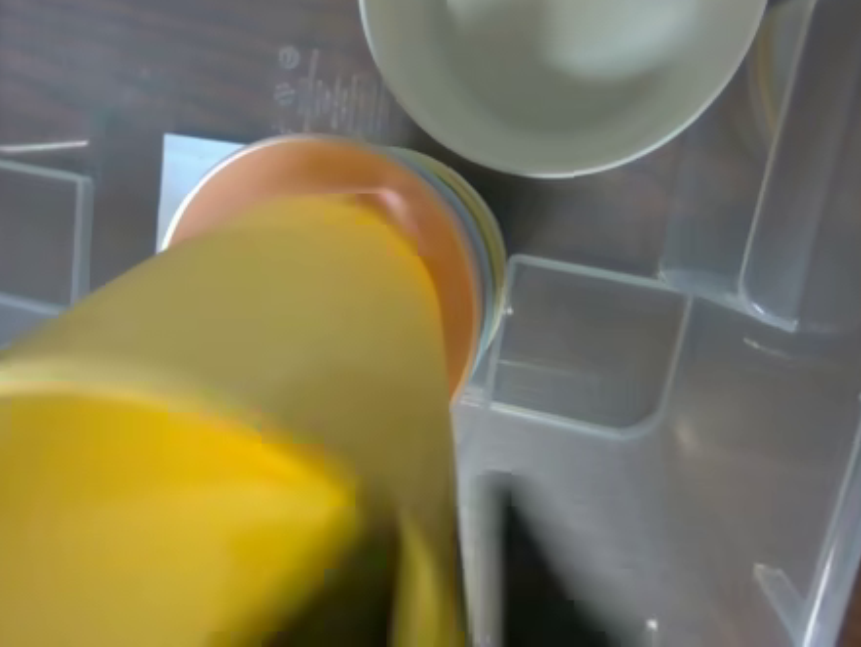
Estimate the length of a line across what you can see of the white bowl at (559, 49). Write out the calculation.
True span ≈ 10.7 cm
Edge pixels: (375, 60), (738, 60)
Span in the image = 738 - 375 = 363 px
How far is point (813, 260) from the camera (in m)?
0.25
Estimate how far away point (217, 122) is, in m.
0.28
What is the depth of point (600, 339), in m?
0.27
